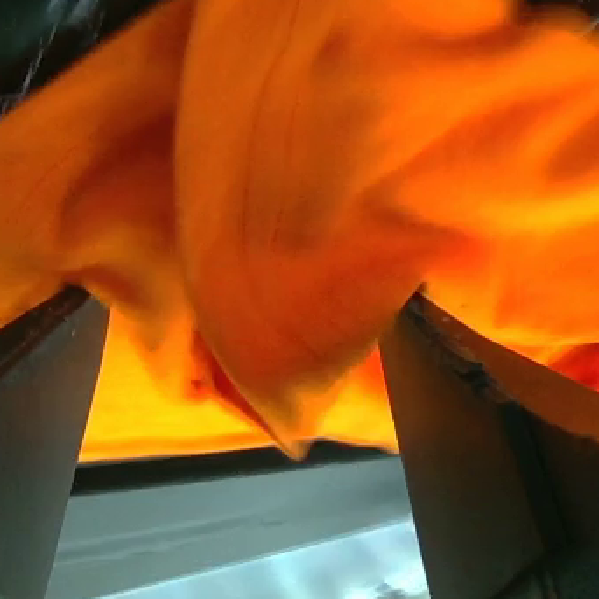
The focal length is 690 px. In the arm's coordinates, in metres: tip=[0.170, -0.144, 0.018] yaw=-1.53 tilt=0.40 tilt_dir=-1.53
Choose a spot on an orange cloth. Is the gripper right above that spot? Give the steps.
Orange cloth: at (342, 123)
Going straight down, the gripper lands at: (233, 292)
Gap right in the image ~ 0.020 m
Gap up in the image ~ 0.045 m
Image right, in the arm's axes = (cos(yaw), sin(yaw)) = (cos(-1.53), sin(-1.53)) = (0.041, -0.999)
Image up, in the arm's axes = (-sin(yaw), cos(yaw)) = (0.999, 0.041)
Move = gap right * image right + gap up * image up = 0.020 * (0.041, -0.999) + 0.045 * (0.999, 0.041) = (0.046, -0.018) m
Goal = tip + move = (0.170, -0.144) + (0.046, -0.018) = (0.216, -0.162) m
Distance to move = sqrt(0.046**2 + (-0.018)**2) = 0.049 m
Lined up (within 0.02 m)? 0.049 >= 0.02, so no
